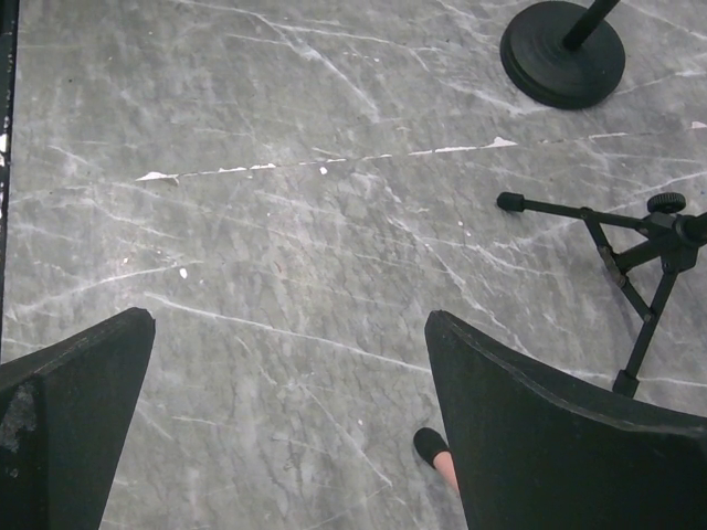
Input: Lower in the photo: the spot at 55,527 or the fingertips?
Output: In the photo, the spot at 55,527 appears lower than the fingertips.
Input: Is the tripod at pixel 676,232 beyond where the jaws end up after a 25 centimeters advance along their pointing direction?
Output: no
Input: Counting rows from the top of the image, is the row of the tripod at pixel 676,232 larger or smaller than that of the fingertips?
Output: The row number is smaller for the tripod at pixel 676,232.
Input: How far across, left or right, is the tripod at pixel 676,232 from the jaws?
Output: Close to 9.8 inches to the right.
